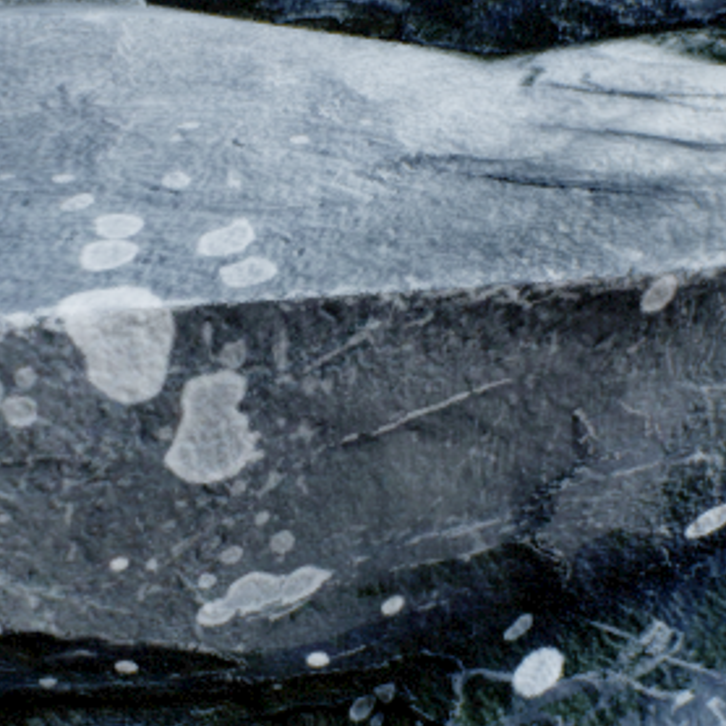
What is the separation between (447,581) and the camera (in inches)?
105

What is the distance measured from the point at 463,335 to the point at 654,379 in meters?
0.63

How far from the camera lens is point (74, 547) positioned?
2080mm

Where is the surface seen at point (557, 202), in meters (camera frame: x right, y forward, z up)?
(0.50, 2.27, 0.43)

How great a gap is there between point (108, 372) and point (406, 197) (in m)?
0.92

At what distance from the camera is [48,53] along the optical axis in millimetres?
2590

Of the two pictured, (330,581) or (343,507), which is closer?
(343,507)

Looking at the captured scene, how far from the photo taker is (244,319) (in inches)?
70.0

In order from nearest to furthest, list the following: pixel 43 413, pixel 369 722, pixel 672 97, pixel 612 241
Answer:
pixel 43 413, pixel 612 241, pixel 672 97, pixel 369 722

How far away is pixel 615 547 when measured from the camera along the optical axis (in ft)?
9.05

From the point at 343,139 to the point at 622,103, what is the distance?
1022mm

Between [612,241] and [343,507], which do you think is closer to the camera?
[612,241]

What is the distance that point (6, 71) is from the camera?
96.2 inches

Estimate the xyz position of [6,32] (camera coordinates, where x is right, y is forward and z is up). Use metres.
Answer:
(-1.19, 2.62, 1.10)

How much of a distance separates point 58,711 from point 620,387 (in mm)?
2044

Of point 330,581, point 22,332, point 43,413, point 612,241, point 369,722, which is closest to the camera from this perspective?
point 22,332

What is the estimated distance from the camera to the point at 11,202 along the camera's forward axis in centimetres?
191

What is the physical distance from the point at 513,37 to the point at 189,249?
7.16ft

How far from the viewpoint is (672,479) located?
8.59ft

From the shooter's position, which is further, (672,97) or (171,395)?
(672,97)

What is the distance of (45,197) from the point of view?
1955 millimetres

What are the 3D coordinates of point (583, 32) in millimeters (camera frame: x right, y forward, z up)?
(874, 3459, 1354)

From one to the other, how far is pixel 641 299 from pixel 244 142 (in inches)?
44.7
